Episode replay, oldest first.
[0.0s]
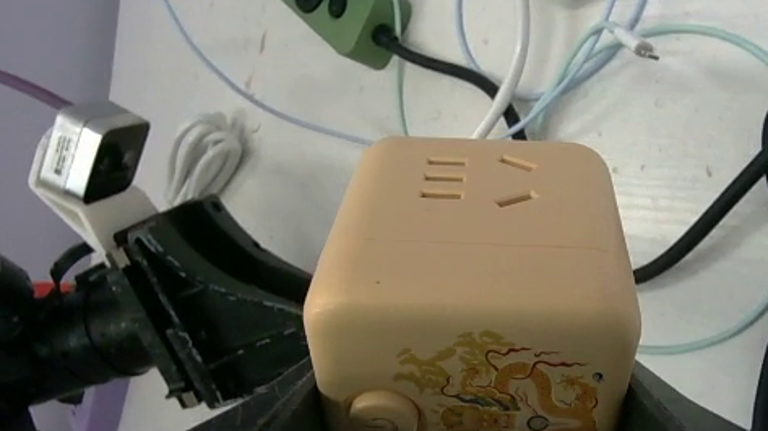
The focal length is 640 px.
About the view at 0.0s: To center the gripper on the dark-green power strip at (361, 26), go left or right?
left
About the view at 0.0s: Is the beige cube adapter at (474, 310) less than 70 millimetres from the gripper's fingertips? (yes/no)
yes
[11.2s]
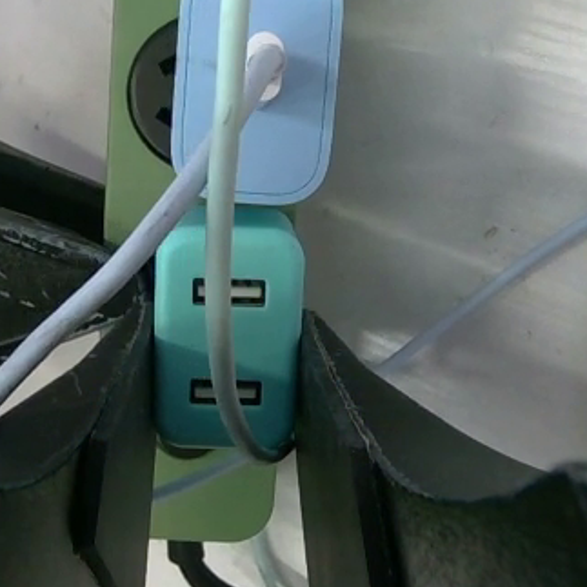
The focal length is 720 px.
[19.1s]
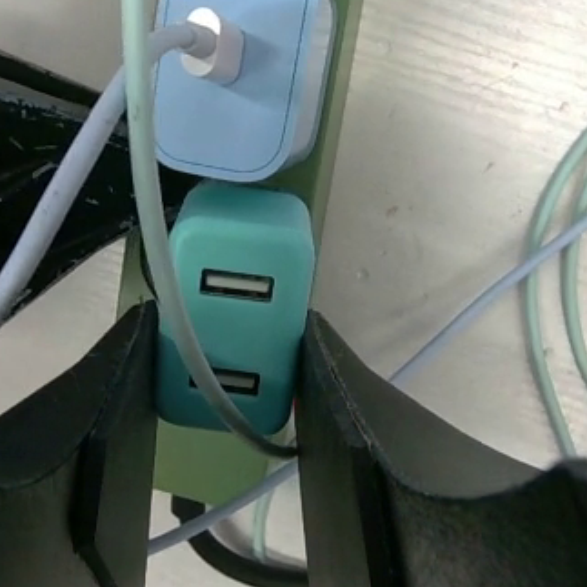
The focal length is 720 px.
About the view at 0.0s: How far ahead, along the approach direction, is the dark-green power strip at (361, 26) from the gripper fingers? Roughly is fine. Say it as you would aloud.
two hundred seventy-one millimetres
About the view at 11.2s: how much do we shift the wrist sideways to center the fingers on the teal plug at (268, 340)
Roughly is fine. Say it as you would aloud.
eight millimetres right
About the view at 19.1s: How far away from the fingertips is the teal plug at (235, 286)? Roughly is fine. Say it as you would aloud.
twenty-three millimetres
